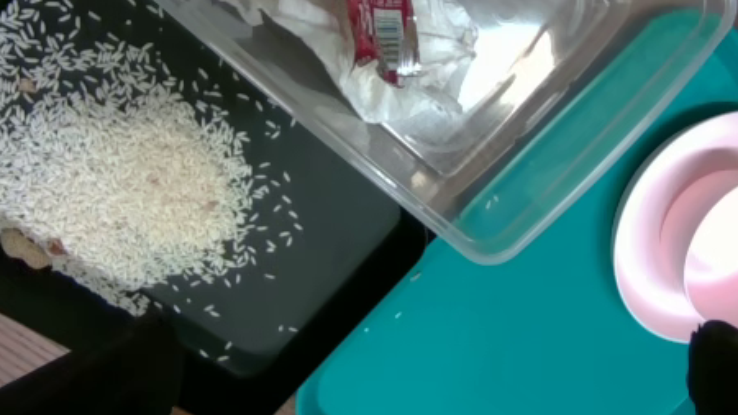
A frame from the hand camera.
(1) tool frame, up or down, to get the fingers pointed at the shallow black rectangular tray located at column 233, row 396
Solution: Down.
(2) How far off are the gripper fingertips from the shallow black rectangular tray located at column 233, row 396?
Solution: 12.7in.
